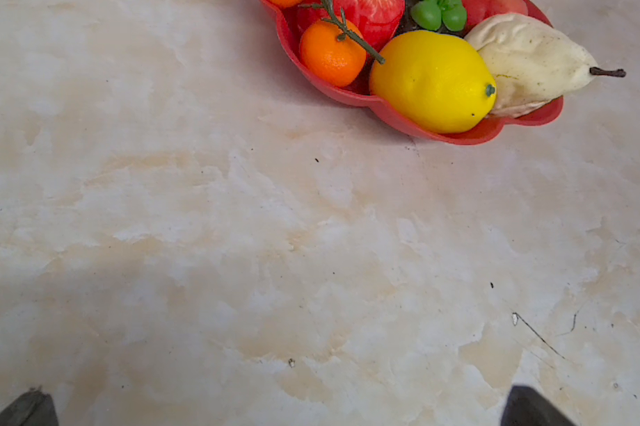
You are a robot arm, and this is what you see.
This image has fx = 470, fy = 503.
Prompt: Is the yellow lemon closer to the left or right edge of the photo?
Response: Right.

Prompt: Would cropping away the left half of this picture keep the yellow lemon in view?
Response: Yes.

